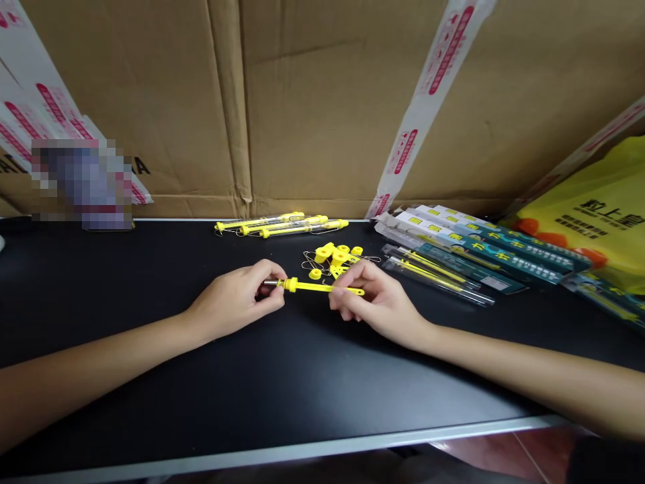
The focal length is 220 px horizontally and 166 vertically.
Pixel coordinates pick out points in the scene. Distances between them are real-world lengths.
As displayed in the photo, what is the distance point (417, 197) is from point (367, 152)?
0.542ft

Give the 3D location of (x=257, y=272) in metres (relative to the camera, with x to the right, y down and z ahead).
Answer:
(-0.068, 0.042, 0.219)

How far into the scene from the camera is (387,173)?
1.309 ft

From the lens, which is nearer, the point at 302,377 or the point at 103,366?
the point at 103,366

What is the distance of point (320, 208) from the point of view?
435mm

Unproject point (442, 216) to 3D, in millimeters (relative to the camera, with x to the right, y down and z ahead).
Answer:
(201, -56, 423)

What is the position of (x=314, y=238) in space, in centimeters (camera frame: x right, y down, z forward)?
(-1.7, -0.8, 40.1)

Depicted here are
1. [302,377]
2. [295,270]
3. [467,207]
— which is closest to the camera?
[302,377]

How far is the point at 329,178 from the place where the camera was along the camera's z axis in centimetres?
38.8

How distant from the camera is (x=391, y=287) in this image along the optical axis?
23.3 cm

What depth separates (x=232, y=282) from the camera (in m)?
0.209

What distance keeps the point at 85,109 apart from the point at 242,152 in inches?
7.43

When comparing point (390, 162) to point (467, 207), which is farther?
point (467, 207)

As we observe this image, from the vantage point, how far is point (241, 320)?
21.0cm

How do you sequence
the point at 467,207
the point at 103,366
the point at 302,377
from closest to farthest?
the point at 103,366 < the point at 302,377 < the point at 467,207

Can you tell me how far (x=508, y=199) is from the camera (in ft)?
1.745

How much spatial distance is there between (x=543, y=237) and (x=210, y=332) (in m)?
0.563

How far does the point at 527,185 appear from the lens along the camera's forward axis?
0.508 meters

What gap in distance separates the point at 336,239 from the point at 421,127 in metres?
0.244

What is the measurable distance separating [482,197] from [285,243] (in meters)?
0.418

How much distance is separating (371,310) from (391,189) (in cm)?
31.0

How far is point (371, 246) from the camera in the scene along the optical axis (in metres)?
0.400
